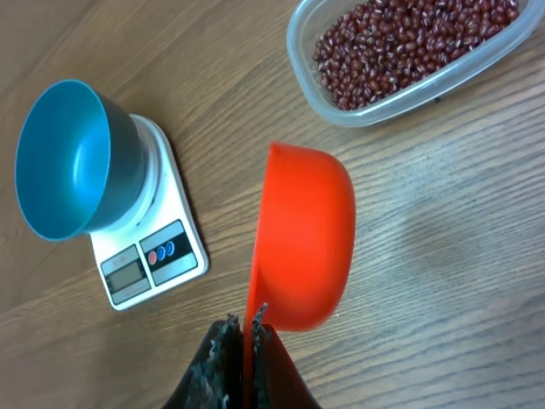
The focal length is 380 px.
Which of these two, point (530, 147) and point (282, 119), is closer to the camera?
point (530, 147)

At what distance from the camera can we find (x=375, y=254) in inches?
12.71

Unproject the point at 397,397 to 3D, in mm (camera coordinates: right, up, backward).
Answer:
(100, -154, -306)

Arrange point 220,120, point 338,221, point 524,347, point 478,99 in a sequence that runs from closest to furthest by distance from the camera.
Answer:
point 338,221, point 524,347, point 478,99, point 220,120

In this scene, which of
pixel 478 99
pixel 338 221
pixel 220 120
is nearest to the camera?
pixel 338 221

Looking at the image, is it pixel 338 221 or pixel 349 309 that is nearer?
pixel 338 221

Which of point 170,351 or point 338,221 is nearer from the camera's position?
point 338,221

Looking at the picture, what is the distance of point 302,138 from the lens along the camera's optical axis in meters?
0.362

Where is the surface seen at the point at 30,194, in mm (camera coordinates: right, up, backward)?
(-276, 12, -415)

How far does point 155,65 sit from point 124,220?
7.86 inches

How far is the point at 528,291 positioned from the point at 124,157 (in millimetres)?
348

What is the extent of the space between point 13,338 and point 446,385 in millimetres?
610

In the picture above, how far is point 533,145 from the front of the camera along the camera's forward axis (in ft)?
0.910

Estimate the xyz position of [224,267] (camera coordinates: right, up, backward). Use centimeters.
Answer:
(-5.1, -6.6, -39.3)

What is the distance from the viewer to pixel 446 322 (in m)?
0.295

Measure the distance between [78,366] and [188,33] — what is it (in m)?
0.452

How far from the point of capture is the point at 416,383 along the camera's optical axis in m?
0.301

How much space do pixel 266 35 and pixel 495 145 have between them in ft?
0.785

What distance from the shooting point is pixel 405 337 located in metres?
0.307

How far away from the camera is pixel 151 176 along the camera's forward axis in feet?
1.315

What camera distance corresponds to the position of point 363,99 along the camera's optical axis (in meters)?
0.286

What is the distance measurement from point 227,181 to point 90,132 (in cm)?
18.6

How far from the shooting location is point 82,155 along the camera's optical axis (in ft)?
1.469
